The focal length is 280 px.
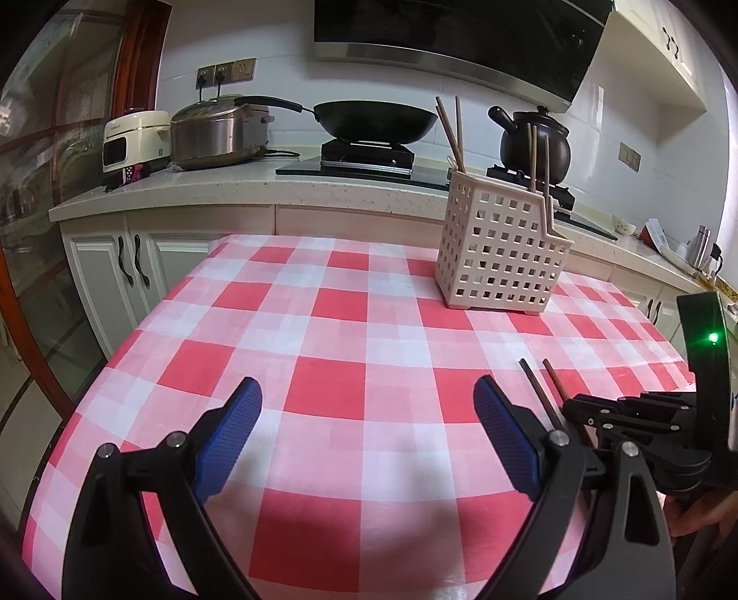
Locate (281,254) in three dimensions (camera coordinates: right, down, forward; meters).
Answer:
(-0.124, -0.071, 0.394)

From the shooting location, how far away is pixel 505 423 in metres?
0.084

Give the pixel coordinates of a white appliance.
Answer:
(132, 141)

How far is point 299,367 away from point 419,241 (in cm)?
32.3

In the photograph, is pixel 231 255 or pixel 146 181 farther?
pixel 146 181

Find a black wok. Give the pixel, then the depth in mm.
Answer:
(376, 120), 516 mm

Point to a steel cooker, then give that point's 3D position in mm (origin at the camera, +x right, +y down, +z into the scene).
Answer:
[217, 136], at (-373, -414, 545)

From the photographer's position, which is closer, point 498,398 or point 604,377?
point 498,398

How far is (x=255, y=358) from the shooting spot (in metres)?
0.219

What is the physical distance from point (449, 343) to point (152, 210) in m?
0.584

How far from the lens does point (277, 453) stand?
0.151m

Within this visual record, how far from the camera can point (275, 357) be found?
0.729 ft

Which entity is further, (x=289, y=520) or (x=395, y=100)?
(x=395, y=100)

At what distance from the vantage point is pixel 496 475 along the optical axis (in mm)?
147

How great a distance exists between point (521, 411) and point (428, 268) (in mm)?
331

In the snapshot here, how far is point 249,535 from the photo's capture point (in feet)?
0.339

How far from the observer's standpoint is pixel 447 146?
2.850 feet

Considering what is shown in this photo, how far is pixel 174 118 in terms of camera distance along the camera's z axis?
19.64 inches

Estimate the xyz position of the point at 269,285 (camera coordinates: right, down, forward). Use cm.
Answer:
(-11.5, -2.2, 31.9)

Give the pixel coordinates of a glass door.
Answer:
(28, 231)

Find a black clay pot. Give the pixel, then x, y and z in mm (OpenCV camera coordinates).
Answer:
[558, 147], at (487, -399, 526)

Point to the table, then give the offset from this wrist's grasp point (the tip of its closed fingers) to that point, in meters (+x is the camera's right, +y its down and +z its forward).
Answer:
(323, 351), offset (-0.037, 0.005, 0.106)

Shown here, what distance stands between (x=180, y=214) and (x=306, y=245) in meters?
0.275
